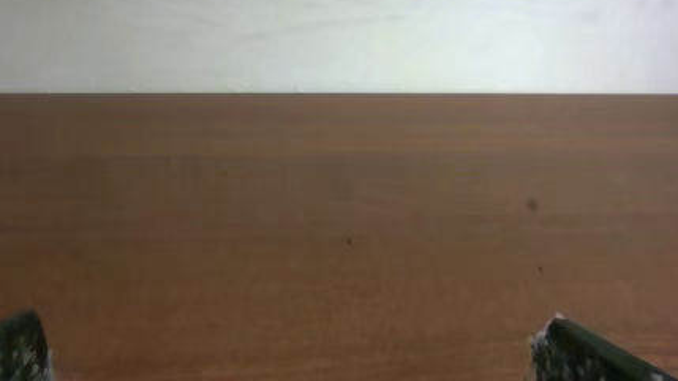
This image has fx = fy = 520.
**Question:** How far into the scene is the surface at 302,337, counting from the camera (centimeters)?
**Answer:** ~31.6 centimeters

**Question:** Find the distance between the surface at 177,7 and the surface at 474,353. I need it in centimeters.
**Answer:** ~46.1 centimeters

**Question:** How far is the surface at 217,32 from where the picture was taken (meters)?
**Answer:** ~0.571 meters

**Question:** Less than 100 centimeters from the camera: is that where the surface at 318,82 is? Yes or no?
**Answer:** yes

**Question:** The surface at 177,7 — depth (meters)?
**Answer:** ~0.550 meters

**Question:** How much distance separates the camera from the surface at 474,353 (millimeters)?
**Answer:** ~317 millimeters

